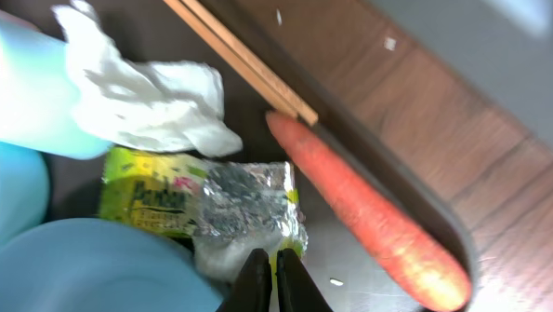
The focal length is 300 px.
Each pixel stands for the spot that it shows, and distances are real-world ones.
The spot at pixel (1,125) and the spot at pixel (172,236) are 10.7 cm apart.
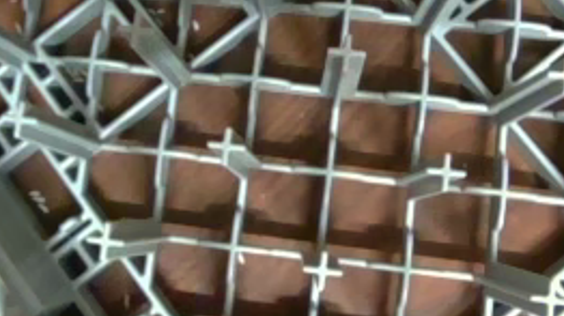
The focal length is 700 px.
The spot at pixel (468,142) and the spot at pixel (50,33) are 20.0 cm apart.
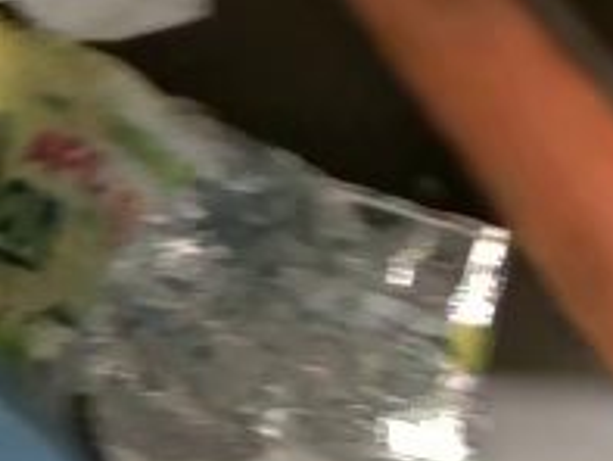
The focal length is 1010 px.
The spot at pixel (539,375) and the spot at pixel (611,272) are 3.1 cm apart.
